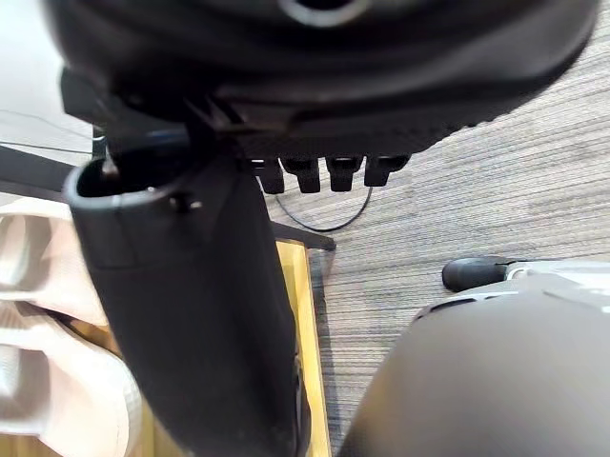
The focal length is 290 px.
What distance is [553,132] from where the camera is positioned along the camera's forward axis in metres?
0.460

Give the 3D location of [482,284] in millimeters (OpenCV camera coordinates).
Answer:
(285, 84, 476)

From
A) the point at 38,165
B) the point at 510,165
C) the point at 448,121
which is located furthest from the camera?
the point at 510,165

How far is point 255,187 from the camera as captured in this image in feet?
0.215

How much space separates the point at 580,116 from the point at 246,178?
61.1 cm

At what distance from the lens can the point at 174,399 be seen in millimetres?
65

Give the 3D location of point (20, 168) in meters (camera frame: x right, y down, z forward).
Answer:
(-0.178, -0.041, 0.169)

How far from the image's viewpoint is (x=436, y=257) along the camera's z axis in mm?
523

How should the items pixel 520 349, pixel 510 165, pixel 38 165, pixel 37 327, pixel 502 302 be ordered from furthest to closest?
pixel 510 165, pixel 37 327, pixel 38 165, pixel 502 302, pixel 520 349

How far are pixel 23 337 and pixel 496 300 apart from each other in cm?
33.4

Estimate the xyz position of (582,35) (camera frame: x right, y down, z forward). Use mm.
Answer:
(46, -34, 46)

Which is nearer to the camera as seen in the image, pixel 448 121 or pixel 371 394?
pixel 448 121

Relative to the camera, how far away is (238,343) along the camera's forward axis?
0.210ft

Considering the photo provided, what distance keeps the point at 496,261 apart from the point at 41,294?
1.897ft

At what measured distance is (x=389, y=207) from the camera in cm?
57.1

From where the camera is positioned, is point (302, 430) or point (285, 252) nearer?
point (302, 430)

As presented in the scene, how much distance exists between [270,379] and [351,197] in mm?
555

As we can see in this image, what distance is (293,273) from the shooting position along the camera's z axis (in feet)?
1.770

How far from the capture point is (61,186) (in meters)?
0.185

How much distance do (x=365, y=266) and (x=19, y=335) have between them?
49.9 centimetres

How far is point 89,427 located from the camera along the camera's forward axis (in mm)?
185

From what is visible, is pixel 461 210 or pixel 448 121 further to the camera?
pixel 461 210

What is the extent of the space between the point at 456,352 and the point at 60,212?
290 millimetres
